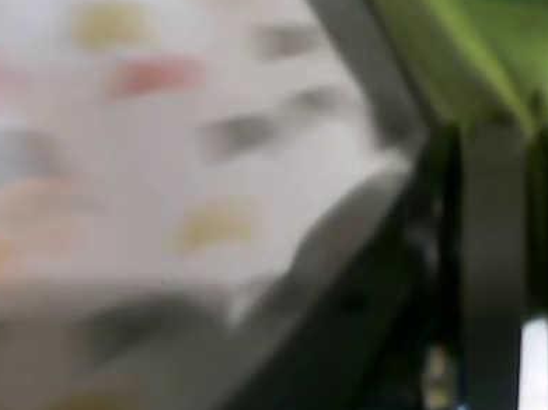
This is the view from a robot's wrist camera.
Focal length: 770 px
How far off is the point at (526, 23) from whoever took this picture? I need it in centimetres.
Its depth is about 11.5 cm.
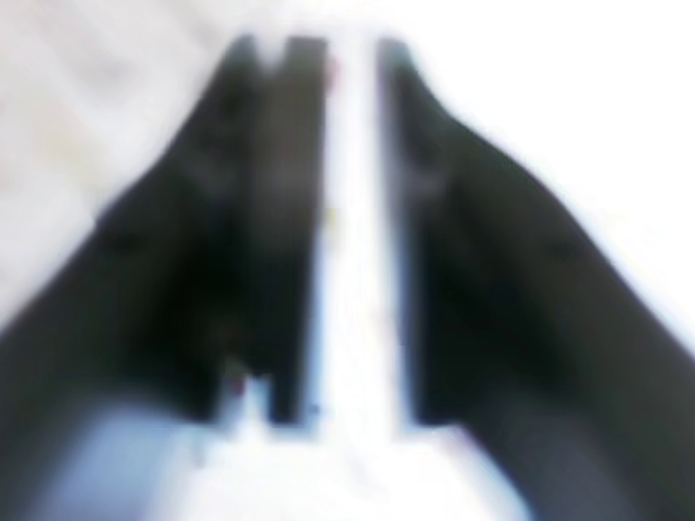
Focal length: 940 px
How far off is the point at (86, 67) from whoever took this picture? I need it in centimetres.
Its depth is about 20.9 cm.
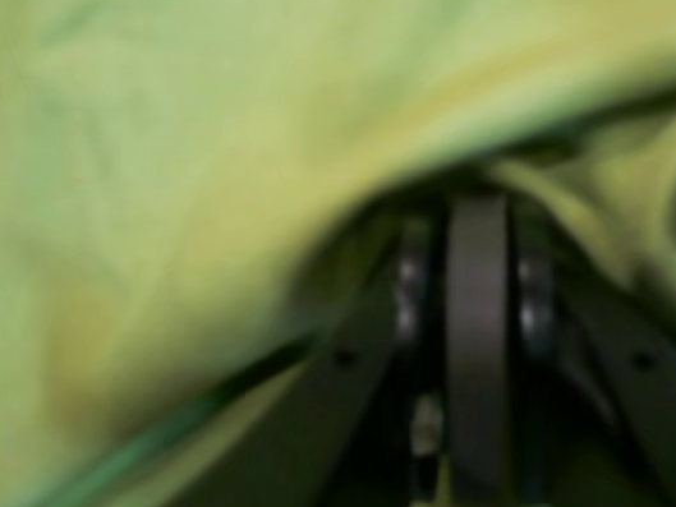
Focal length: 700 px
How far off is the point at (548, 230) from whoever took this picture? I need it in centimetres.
Its depth is about 10.0 cm.
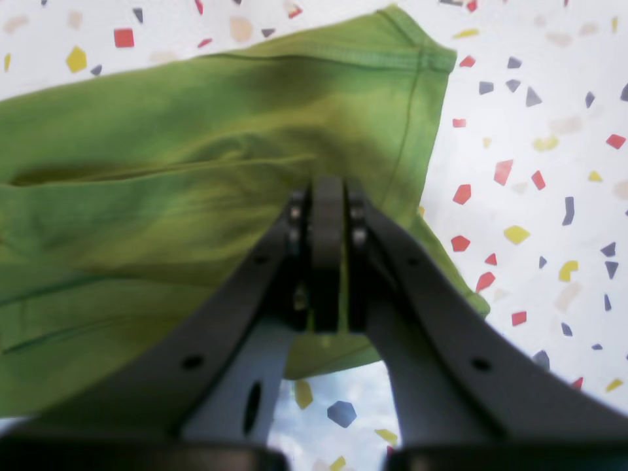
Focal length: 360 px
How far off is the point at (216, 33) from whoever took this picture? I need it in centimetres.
Its depth is about 18.2 cm.
